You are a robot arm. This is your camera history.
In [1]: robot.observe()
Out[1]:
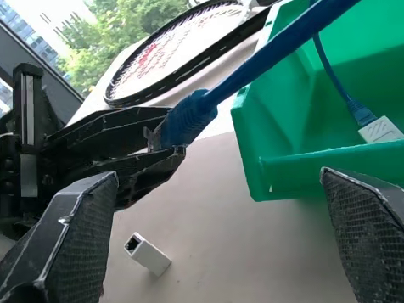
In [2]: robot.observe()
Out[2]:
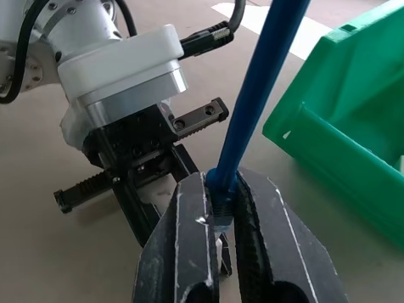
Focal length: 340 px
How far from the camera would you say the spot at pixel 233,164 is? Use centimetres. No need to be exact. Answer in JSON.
{"value_cm": 8}
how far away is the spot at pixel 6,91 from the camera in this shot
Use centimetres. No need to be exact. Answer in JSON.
{"value_cm": 22}
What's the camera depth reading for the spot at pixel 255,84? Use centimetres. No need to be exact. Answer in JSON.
{"value_cm": 7}
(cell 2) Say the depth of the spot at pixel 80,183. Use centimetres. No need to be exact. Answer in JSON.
{"value_cm": 19}
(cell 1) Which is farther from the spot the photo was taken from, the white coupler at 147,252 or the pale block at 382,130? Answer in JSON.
{"value": "white coupler"}
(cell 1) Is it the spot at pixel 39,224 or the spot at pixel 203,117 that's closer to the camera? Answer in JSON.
{"value": "spot at pixel 39,224"}
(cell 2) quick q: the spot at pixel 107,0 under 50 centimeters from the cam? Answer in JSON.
{"value": true}
